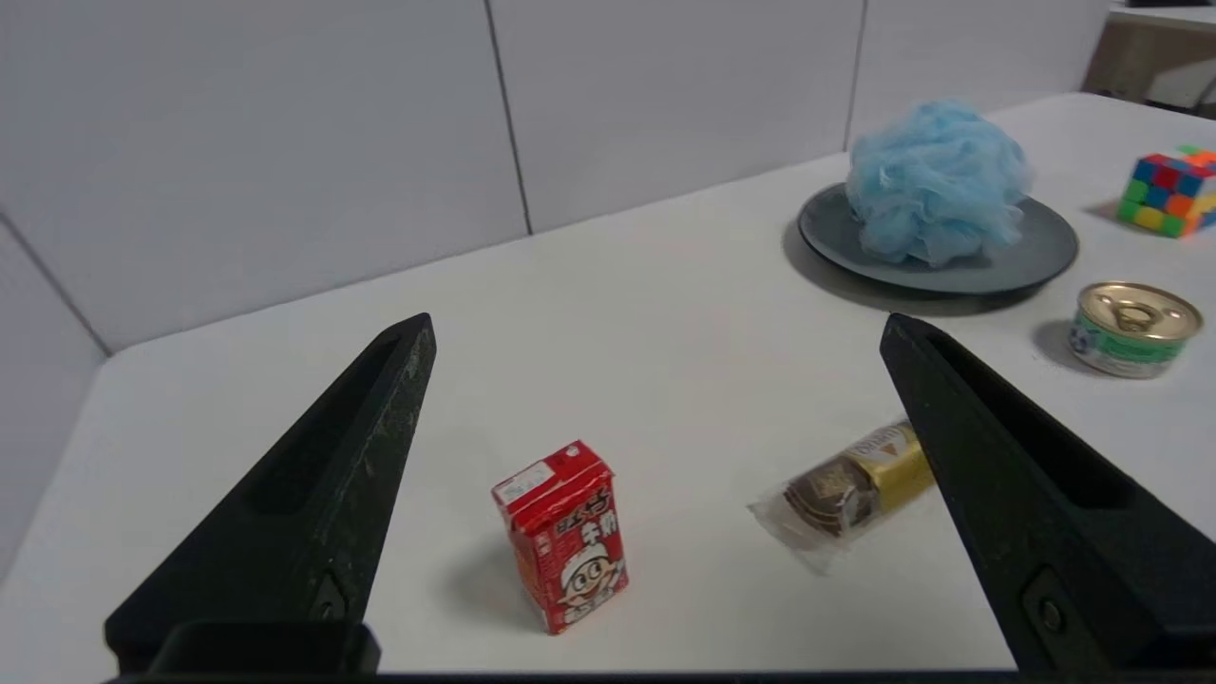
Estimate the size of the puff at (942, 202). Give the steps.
Real size ≈ 13.7 cm
Opposite edges: (920, 105), (955, 259)
Size in pixels = √((955 − 920)² + (259 − 105)²) = 158 px
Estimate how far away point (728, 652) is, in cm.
28.7
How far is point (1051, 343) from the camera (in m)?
0.432
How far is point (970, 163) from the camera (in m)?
0.466
